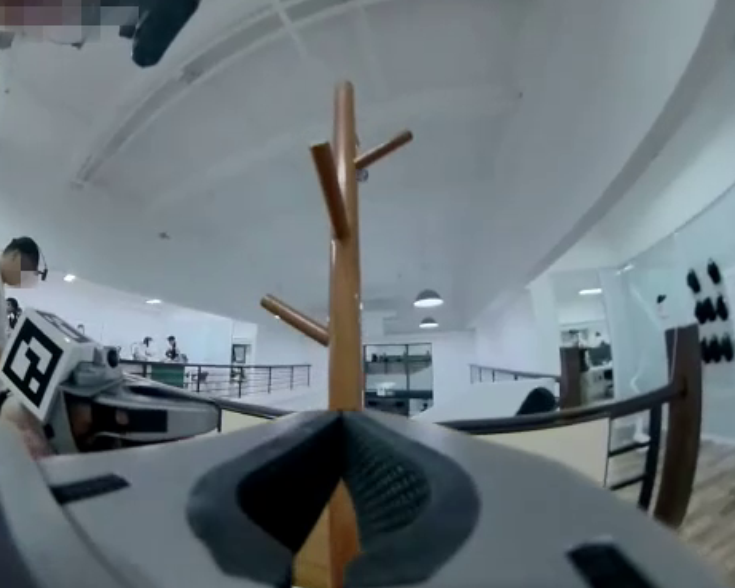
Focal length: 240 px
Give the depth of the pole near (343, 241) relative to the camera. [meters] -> Estimated at 0.252 meters.
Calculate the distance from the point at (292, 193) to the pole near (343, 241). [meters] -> Roughly 3.312 meters in a straight line.
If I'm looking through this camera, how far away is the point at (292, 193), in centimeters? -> It's about 310.4 centimeters away.
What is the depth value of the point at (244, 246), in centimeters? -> The point at (244, 246) sits about 425.7 centimeters away.
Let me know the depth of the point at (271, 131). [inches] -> The depth is 85.8 inches.
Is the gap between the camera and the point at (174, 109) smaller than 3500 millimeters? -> yes
